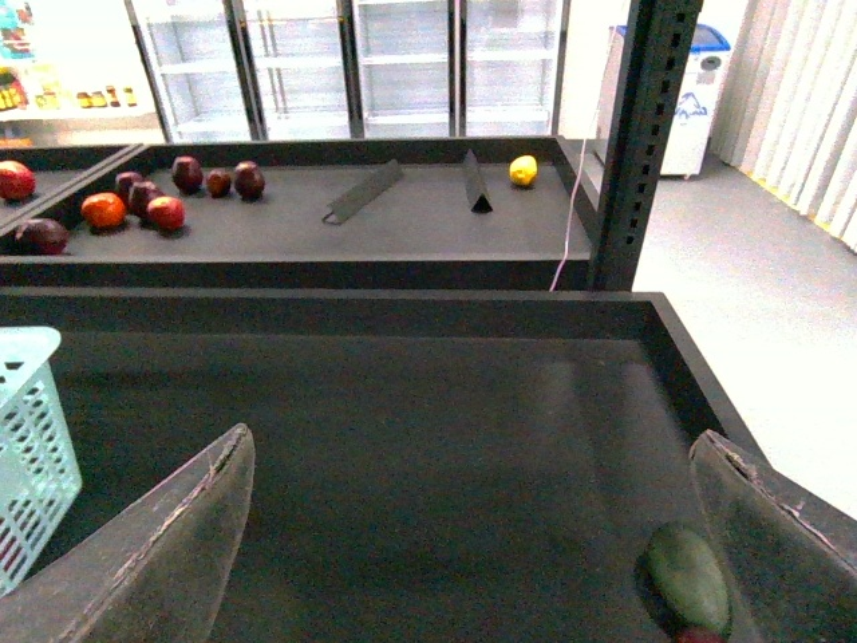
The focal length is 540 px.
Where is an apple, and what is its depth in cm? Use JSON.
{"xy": [16, 177], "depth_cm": 133.8}
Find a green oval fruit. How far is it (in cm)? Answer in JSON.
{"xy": [683, 568], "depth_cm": 44.2}
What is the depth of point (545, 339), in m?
0.80
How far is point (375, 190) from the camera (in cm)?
129.5
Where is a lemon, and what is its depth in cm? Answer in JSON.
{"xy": [525, 168], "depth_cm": 130.3}
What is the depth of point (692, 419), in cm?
62.0
